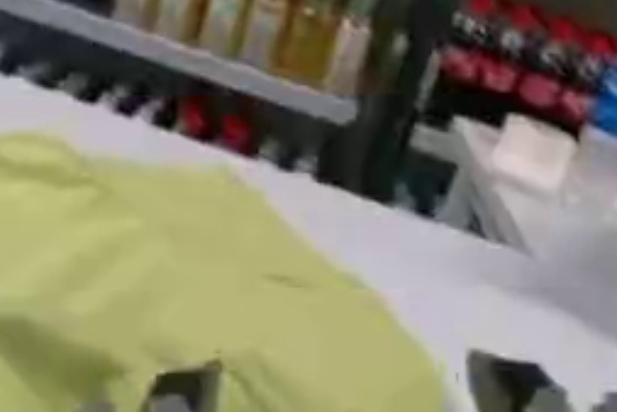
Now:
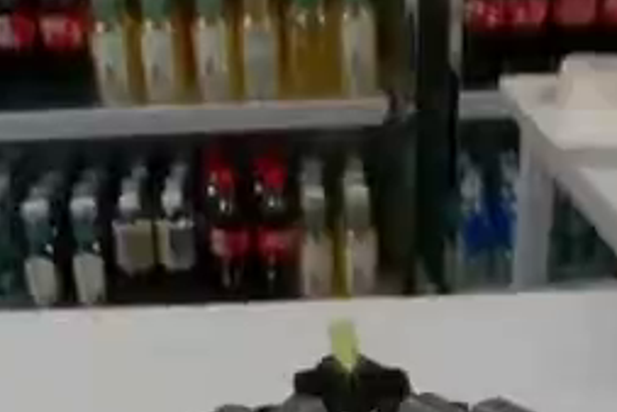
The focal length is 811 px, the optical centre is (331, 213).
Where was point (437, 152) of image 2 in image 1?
[382, 170]
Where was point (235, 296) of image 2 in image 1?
hidden
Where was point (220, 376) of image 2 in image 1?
[168, 169]
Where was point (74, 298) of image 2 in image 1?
hidden
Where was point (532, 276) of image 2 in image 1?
hidden
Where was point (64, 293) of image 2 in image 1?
hidden
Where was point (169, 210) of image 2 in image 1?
hidden
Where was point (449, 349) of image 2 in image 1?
[345, 220]
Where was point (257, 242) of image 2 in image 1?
hidden
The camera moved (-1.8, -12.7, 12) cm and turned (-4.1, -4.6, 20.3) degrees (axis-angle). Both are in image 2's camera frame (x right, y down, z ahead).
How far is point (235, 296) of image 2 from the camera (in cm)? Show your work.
In image 1: hidden, so can't triangulate
Estimated depth: about 129.4 cm
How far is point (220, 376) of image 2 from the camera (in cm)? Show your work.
In image 1: (168, 169)
Lens distortion: small
With the camera's turn undone = (168, 169) rotated by (4.1, 4.6, -20.3) degrees = (218, 160)
Parallax in y = 160 - 376 = -216 px
Pixels from centre = 160 - 213 = -53 px
Depth = (focal length * move down - pixels from centre * move ahead) / parallax = (811 * (-12.7) - (-53) * 12) / (-216) = (-10299.7 - (-636)) / (-216) = -9663.7 / (-216) = 44.7 cm
